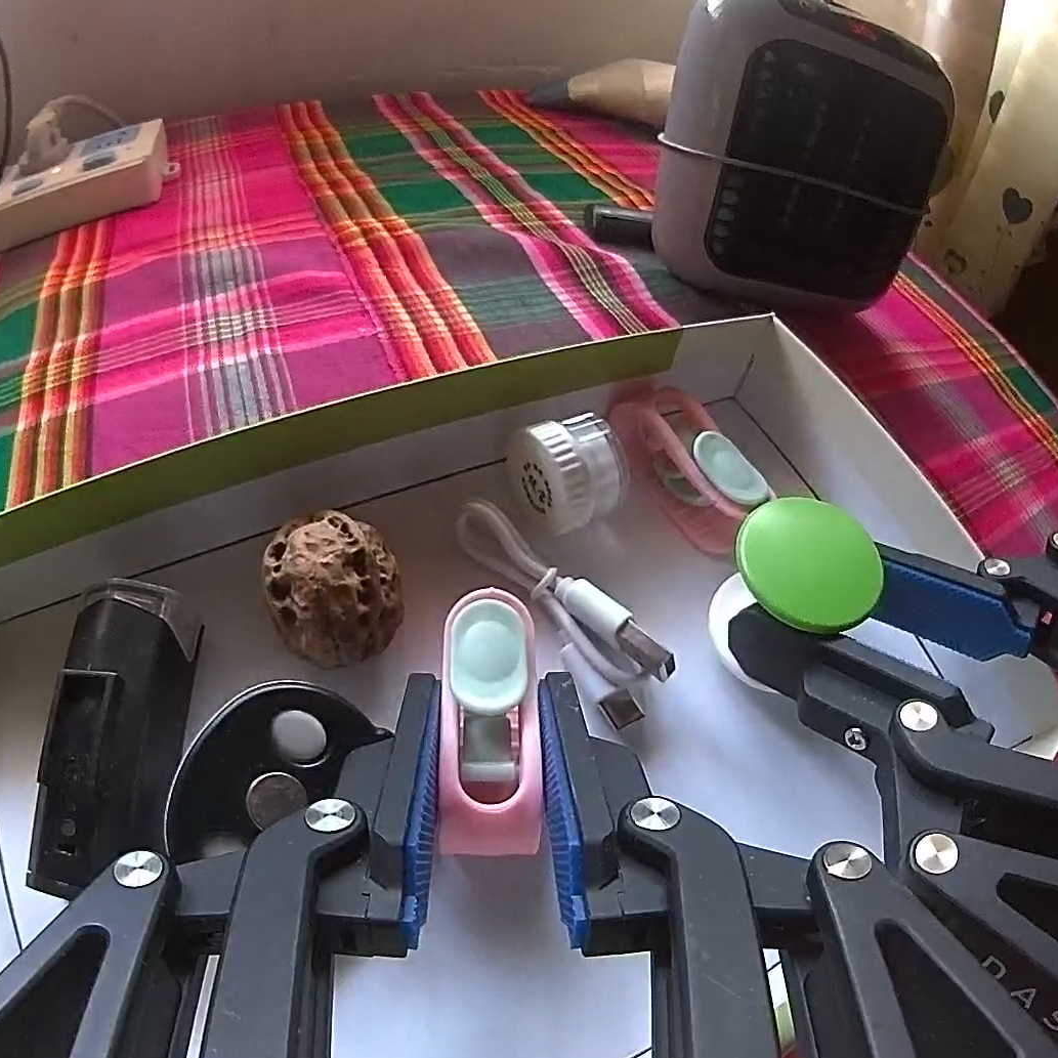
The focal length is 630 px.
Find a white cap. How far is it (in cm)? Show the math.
Location: (568, 476)
Edge pixels: (547, 421), (586, 523)
Apparent size = √((586 − 547)² + (523 − 421)²) = 109 px
Physical size ≈ 2.5 cm
Depth = focal length × physical size / apparent size = 630 × 2.5 / 109 = 14.4 cm
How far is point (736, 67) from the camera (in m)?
0.155
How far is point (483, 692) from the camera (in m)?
0.109
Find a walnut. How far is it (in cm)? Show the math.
Location: (335, 605)
Edge pixels: (266, 601), (398, 574)
Apparent size = √((398 − 266)² + (601 − 574)²) = 135 px
Physical size ≈ 2.7 cm
Depth = focal length × physical size / apparent size = 630 × 2.7 / 135 = 12.6 cm
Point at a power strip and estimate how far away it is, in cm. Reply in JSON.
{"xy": [114, 171], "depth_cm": 23.0}
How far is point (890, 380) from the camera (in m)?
0.223
